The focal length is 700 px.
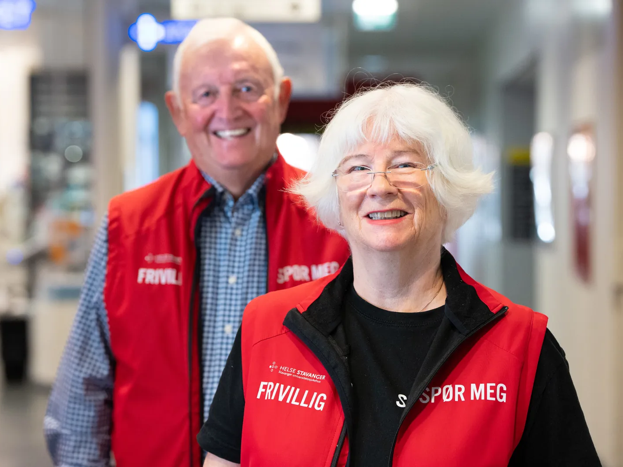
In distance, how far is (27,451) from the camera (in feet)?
16.3

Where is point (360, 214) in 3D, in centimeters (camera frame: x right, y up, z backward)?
(10, 4, -147)

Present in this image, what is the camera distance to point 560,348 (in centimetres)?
142

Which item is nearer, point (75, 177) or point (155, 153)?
point (75, 177)

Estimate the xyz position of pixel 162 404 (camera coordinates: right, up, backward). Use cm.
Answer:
(-39, -45, -184)

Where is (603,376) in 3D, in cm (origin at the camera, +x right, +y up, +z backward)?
(181, -89, -431)

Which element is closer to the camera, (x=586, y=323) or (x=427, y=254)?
(x=427, y=254)

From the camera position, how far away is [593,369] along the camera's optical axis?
15.0 feet

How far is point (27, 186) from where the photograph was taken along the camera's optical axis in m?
6.91

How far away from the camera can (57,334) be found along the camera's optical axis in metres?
6.53

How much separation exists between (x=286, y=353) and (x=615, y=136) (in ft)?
10.6

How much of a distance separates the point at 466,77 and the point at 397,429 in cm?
1107

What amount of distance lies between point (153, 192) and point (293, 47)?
3717mm

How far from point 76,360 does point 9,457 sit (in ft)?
11.3

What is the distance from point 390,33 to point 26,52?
4.74 meters

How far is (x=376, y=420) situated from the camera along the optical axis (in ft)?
4.52

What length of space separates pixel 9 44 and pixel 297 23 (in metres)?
3.08

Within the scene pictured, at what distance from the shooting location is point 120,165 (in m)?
5.76

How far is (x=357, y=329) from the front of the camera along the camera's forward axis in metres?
1.49

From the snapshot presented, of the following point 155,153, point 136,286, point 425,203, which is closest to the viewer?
point 425,203

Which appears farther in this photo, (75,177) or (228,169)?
(75,177)

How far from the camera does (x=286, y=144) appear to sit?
5.38 metres

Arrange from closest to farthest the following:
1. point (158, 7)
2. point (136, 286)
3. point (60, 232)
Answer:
point (136, 286) < point (158, 7) < point (60, 232)
